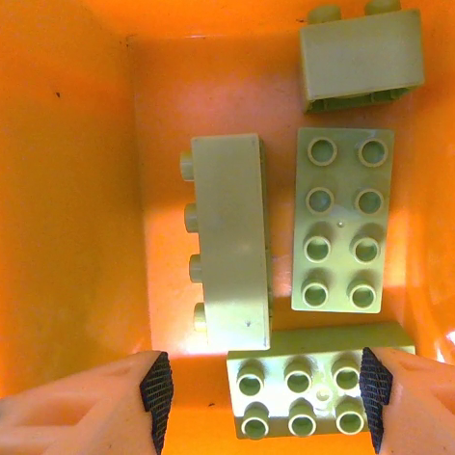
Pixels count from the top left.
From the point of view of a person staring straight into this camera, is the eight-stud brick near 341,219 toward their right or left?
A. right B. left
B. left
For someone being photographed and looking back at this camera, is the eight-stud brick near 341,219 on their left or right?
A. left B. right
A. left
